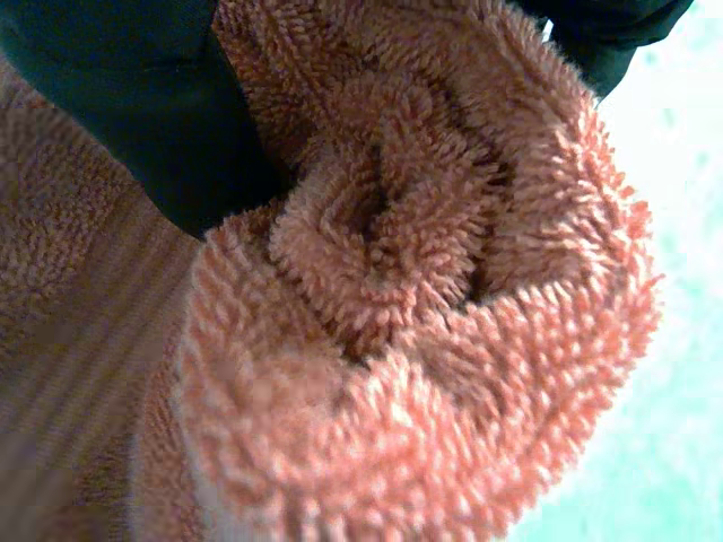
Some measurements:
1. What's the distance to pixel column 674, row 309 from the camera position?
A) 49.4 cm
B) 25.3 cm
A
